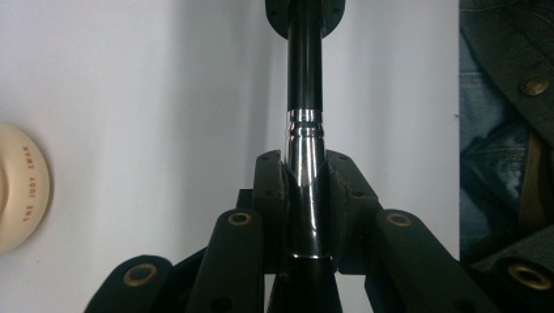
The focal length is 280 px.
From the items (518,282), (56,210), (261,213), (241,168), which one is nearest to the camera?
(518,282)

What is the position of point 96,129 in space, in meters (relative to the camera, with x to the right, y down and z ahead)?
(-0.138, -0.020, 0.214)

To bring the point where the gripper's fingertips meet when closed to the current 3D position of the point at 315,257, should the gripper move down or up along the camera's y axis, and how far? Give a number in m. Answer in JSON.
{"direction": "down", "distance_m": 0.022}

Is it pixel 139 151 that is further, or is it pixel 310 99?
pixel 139 151

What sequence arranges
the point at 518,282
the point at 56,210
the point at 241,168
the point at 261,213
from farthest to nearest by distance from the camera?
1. the point at 56,210
2. the point at 241,168
3. the point at 261,213
4. the point at 518,282

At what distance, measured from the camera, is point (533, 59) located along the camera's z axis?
0.766 feet

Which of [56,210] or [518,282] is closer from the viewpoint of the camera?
[518,282]

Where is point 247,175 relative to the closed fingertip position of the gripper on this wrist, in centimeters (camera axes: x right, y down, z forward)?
(-3.0, 0.5, 8.1)

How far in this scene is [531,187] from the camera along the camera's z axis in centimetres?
22.9

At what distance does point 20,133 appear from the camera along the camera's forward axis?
208mm

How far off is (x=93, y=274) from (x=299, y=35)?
0.741 feet

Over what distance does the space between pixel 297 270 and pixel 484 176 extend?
0.25 m

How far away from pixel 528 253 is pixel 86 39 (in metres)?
0.37

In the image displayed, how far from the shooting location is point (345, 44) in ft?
0.62

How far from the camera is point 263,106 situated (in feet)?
0.64

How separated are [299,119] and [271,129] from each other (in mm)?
102

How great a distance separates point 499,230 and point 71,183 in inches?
14.06

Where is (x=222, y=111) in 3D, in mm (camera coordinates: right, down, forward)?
(-38, -32, 199)

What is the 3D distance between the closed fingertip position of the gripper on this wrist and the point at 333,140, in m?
0.08

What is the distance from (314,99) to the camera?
3.62 inches

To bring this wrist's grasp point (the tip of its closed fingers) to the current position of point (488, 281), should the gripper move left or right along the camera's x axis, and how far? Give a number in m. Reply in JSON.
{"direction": "right", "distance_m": 0.033}

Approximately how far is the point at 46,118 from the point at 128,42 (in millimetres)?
90

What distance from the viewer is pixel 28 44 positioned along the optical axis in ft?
0.74

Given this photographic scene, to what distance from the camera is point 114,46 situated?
21.4 cm

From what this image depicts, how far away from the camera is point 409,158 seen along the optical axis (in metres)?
0.18

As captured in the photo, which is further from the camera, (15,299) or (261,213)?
(15,299)

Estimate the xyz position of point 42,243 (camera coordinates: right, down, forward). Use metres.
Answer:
(-0.181, 0.067, 0.217)
